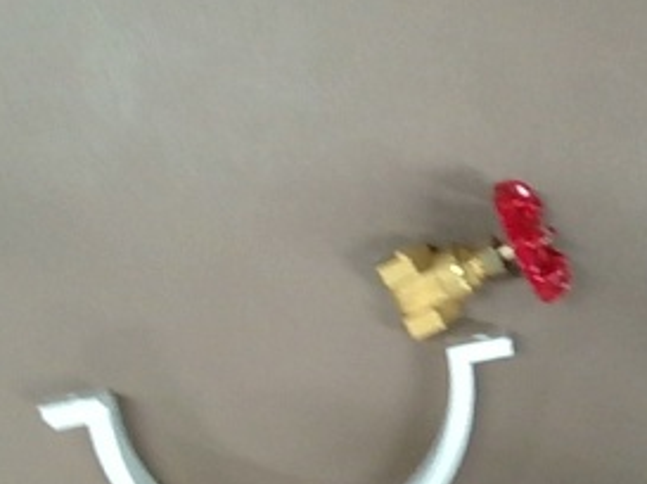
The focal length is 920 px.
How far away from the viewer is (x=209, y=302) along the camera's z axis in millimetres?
406

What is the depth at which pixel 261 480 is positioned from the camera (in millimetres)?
413

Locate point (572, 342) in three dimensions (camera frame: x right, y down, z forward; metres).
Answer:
(0.110, 0.044, 0.396)

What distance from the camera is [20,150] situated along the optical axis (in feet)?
1.33

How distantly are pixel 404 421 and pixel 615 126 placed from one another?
0.16 meters

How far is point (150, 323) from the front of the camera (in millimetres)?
408

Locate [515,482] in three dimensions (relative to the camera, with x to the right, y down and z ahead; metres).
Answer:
(0.087, 0.109, 0.404)

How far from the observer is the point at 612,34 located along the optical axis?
0.38m

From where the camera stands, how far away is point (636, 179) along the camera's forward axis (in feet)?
1.27

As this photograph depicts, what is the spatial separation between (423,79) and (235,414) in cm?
16.6

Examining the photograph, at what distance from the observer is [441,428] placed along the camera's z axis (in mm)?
404

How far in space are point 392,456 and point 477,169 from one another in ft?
0.44

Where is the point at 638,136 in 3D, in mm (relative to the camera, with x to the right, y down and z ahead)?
(134, -45, 386)

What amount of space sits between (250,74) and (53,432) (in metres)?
0.18

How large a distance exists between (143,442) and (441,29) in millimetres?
221

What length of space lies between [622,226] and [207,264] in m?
0.18

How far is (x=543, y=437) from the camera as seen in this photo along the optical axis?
1.317 ft

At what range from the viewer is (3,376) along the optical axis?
0.41 m
